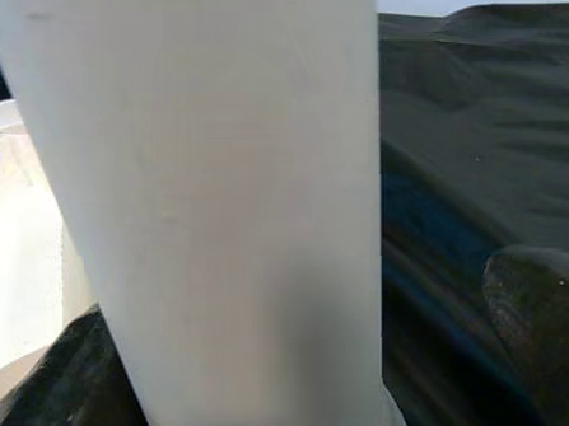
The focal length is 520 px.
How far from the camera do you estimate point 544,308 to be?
80 mm

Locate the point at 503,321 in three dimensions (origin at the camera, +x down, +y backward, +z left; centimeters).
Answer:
(2.0, -9.2, -4.0)

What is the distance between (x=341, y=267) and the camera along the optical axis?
0.202 ft

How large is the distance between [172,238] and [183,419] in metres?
0.025

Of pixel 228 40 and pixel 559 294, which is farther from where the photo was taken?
pixel 559 294

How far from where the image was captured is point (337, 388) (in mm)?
65

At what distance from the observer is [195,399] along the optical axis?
2.44 inches

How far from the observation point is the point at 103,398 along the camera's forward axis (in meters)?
0.064

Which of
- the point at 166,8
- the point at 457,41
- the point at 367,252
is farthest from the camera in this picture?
the point at 457,41

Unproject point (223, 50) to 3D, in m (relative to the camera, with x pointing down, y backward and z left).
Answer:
(-0.016, -0.050, 0.006)

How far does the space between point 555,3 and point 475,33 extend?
8.3 centimetres

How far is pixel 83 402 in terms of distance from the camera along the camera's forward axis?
2.42 inches

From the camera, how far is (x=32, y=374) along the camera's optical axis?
0.217 ft

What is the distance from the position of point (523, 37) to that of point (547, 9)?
4.1 centimetres

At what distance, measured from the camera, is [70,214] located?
0.061 meters

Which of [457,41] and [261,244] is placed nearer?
[261,244]

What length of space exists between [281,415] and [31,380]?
3.2cm

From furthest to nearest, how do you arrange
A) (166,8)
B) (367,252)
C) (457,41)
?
(457,41) > (367,252) > (166,8)

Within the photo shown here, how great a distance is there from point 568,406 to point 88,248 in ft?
0.225

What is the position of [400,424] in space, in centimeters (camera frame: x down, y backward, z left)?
(4.3, -10.2, -2.3)

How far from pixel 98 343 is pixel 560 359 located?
66mm

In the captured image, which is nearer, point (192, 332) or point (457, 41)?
point (192, 332)

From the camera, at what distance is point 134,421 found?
6.9 cm
